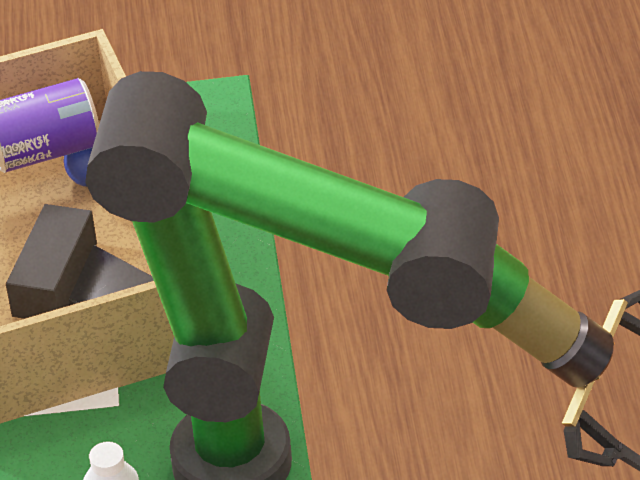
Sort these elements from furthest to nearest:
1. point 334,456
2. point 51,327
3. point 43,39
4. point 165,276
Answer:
1. point 43,39
2. point 334,456
3. point 51,327
4. point 165,276

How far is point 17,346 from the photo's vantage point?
7.590 feet

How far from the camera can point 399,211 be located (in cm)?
203.8

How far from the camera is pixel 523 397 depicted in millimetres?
3584

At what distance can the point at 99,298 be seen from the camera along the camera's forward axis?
2.321 meters

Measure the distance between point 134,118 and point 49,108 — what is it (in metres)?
0.523

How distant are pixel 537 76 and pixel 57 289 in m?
1.816

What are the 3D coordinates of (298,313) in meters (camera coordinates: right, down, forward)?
(-0.033, 0.113, 3.732)

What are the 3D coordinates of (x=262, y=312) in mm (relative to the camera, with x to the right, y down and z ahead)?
(-52, 66, 2213)

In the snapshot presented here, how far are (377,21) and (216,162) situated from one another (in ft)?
7.378

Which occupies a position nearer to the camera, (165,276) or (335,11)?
(165,276)

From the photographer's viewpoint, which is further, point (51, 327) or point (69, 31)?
point (69, 31)

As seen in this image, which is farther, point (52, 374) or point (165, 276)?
point (52, 374)

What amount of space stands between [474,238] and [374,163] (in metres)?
1.943

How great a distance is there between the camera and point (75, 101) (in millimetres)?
2518

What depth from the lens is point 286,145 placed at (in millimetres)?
4013

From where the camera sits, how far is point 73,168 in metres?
2.577

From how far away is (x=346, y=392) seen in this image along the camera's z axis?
3.608 meters

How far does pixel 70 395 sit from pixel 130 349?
76mm

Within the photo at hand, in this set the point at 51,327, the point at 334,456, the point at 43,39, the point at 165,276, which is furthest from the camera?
the point at 43,39

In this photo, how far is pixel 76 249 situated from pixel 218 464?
12.89 inches

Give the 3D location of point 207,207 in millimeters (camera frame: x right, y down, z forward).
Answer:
(-95, -27, 2038)

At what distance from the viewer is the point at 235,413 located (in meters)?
2.196
